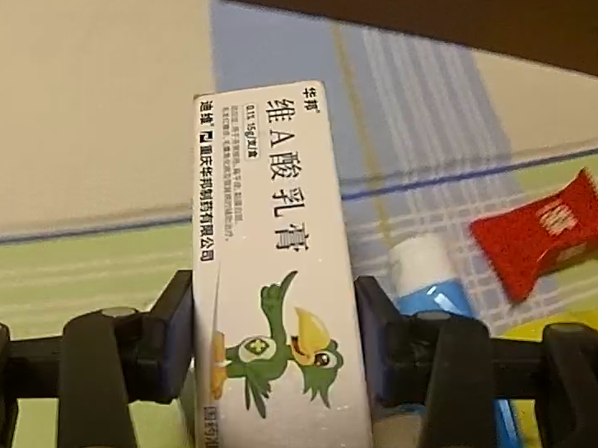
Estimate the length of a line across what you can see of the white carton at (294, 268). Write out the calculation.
Physical size ≈ 3.6 cm
Endpoints: (193, 271), (349, 267)
Apparent size = √((349 − 193)² + (271 − 267)²) = 156 px
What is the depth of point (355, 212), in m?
0.284
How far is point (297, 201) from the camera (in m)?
0.151
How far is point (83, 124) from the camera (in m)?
0.302
